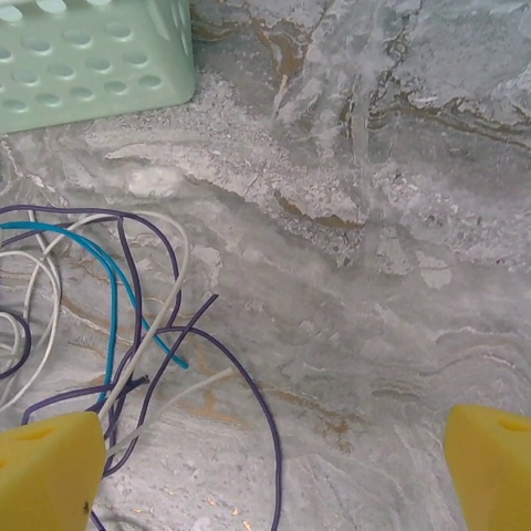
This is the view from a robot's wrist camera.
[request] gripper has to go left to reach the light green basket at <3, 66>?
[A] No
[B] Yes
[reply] B
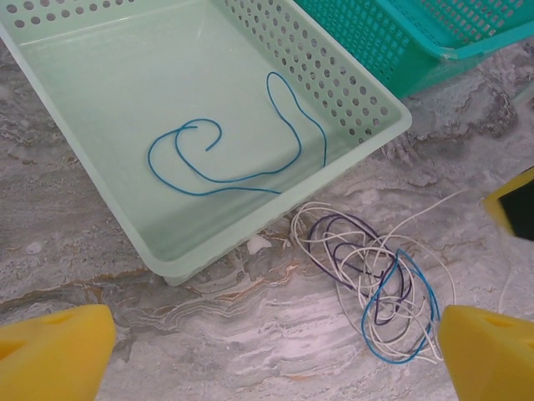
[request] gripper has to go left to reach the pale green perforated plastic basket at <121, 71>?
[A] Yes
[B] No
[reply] A
